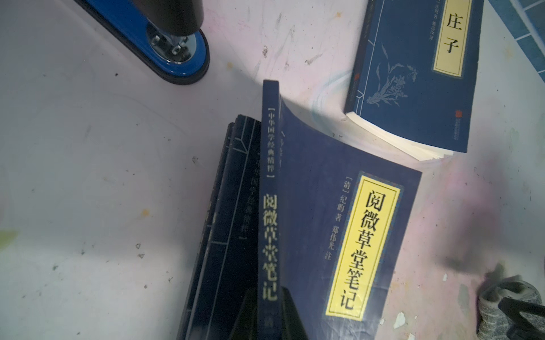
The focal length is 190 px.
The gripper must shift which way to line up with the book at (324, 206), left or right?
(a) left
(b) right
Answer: b
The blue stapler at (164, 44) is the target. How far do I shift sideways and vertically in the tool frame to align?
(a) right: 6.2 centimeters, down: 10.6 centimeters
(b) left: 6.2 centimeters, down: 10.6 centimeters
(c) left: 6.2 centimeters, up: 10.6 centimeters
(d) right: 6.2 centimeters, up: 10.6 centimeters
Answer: c
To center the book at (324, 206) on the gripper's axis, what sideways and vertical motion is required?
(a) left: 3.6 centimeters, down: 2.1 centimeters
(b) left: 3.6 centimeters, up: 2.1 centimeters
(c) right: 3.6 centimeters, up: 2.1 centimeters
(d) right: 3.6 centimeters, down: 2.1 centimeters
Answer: c
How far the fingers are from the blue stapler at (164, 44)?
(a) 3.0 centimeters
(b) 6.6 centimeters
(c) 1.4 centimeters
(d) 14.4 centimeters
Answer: d
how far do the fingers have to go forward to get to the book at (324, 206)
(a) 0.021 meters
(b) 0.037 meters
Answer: b
